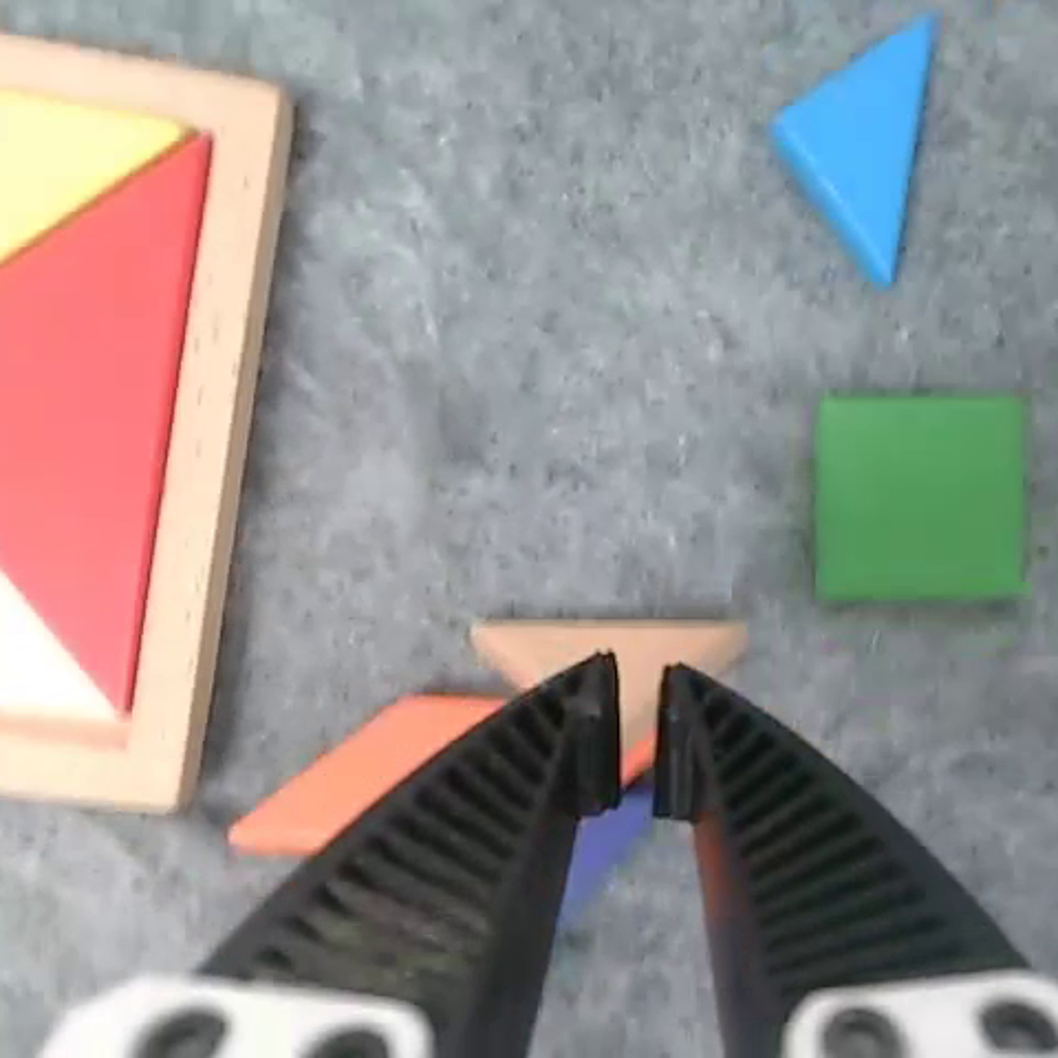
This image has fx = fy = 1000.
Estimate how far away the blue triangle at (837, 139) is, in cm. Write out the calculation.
Physical size ≈ 2.5 cm
Edge pixels: (771, 128), (915, 152)
Size in pixels = sqrt((915 - 771)^2 + (152 - 128)^2) = 146 px
Distance = focal length * physical size / size in pixels = 1000 * 2.5 / 146 = 17.1 cm
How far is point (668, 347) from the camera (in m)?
0.177
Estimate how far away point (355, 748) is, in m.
0.166
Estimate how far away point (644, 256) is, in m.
0.176
